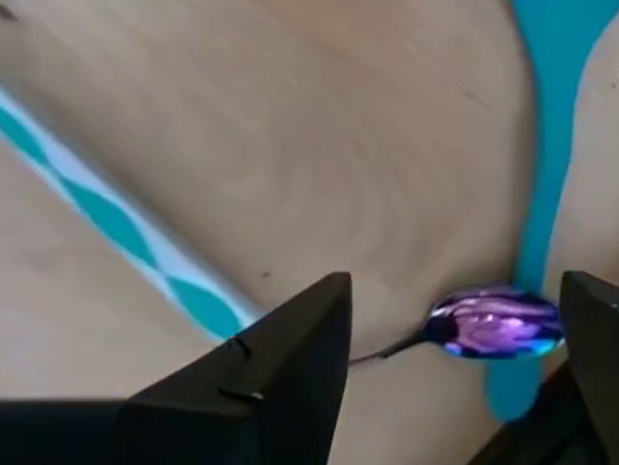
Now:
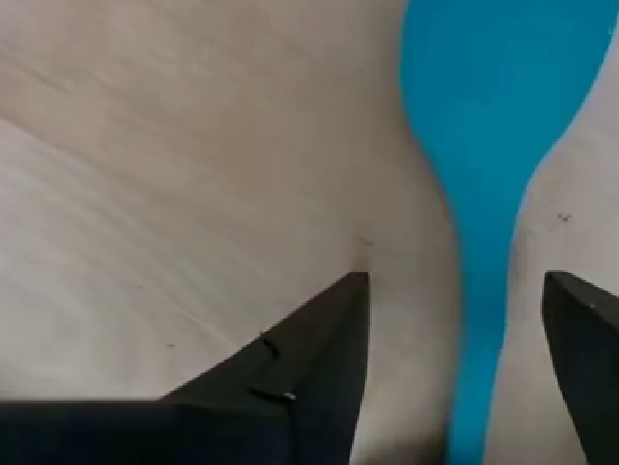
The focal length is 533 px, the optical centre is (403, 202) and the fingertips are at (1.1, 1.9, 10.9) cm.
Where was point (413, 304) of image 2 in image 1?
[498, 151]
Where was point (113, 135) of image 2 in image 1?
out of view
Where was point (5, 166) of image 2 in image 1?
[226, 21]
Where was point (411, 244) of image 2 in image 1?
[501, 99]
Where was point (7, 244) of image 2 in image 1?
[219, 84]
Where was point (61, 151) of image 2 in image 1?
[264, 11]
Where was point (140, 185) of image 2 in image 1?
[312, 40]
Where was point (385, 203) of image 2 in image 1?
[485, 65]
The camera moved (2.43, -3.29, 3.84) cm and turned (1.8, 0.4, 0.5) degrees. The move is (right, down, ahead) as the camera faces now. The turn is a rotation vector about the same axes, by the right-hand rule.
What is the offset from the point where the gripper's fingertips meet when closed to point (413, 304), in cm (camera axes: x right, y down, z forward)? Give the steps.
Match in image 1: (498, 151)
Lens distortion: small
Without the rotation = (498, 151) rotated by (-1.8, -0.4, -0.5) degrees = (494, 167)
Shift in y = 167 - 304 = -137 px
Pixels from centre = 167 - 202 = -35 px
Depth = (focal length × move down - pixels from centre × move ahead) / shift = (533 × (-3.29) - (-35) × 3.84) / (-137) = (-1753.57 - (-134.4)) / (-137) = -1619.17 / (-137) = 11.8 cm
Right of the camera = (x - centre x) × depth / focal length = (413 - 403) × 11.8 / 533 = 0.2 cm
Down from the camera = (y - centre y) × depth / focal length = (304 - 202) × 11.8 / 533 = 2.3 cm
Offset = (right, down, depth) - fingertips = (0.2, 2.3, 11.8) - (1.1, 1.9, 10.9) = (-0.9, 0.4, 0.9) cm
Between the fingers? maybe
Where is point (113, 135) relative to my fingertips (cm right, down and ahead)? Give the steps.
Match in image 1: out of view, so can't triangulate
Depth by eye ≈ 9.2 cm
Right of the camera = (x - centre x) × depth / focal length = (113 - 403) × 9.2 / 533 = -5.0 cm
Down from the camera = (y - centre y) × depth / focal length = (135 - 202) × 9.2 / 533 = -1.2 cm
Offset = (right, down, depth) - fingertips = (-5.0, -1.2, 9.2) - (1.1, 1.9, 10.9) = (-6.1, -3.1, -1.7) cm
Between the fingers? no
